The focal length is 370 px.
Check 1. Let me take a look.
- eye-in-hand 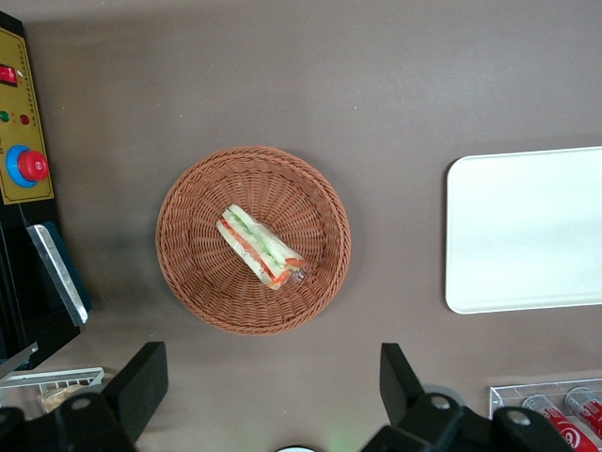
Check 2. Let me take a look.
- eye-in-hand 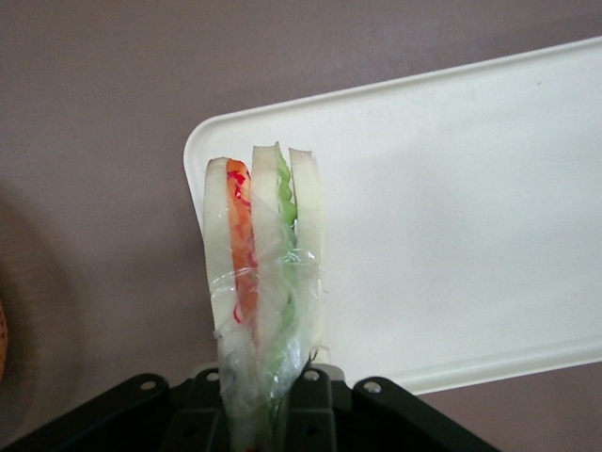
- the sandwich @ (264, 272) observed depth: 0.130 m
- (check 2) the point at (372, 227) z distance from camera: 0.303 m
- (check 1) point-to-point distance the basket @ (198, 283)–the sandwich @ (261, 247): 0.155 m
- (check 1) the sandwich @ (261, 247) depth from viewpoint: 0.507 m
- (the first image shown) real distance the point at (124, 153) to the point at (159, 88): 0.115 m
